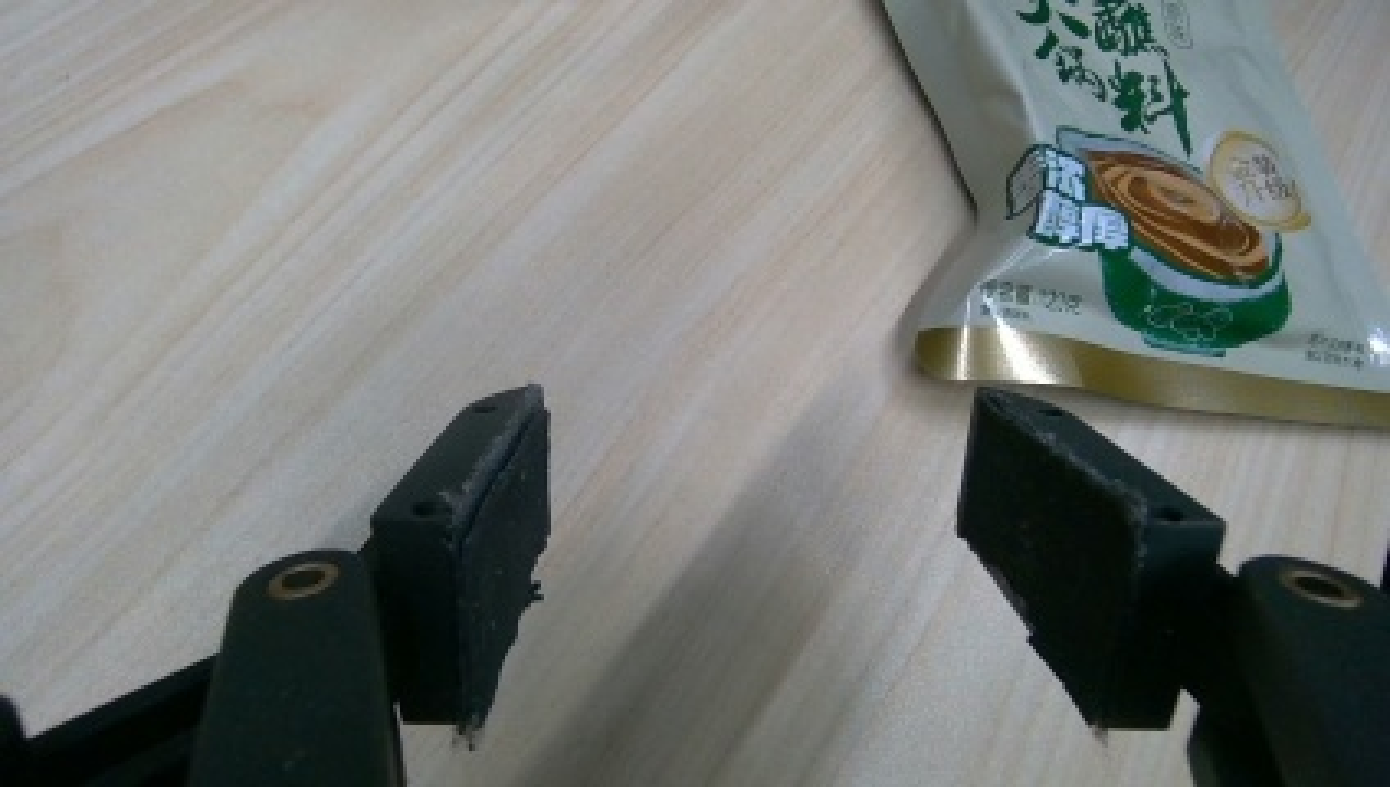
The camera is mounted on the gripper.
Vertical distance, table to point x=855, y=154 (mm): 0
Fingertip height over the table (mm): 23
